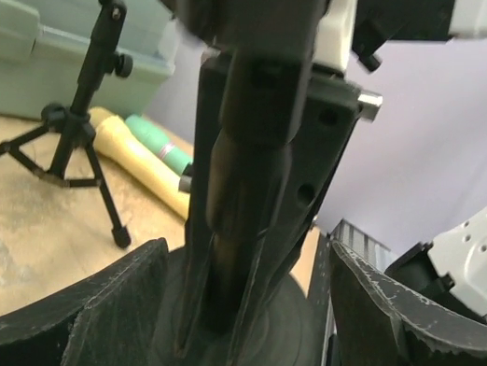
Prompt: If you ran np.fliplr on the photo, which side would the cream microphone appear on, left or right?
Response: Right.

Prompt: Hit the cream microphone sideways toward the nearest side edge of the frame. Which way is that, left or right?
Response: Left.

